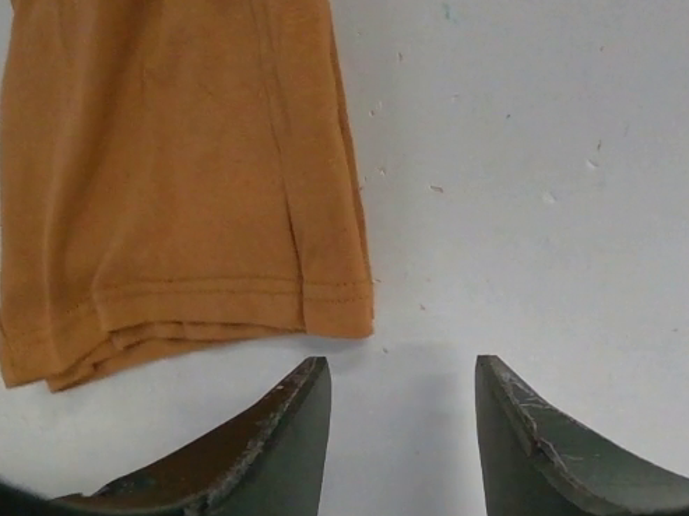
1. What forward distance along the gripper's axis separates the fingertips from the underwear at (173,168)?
That'd be 90 millimetres.
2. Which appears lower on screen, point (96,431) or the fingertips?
In the image, point (96,431) appears lower than the fingertips.
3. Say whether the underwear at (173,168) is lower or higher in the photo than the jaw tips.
In the photo, the underwear at (173,168) appears higher than the jaw tips.
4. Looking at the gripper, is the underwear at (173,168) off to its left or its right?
Left, no doubt.
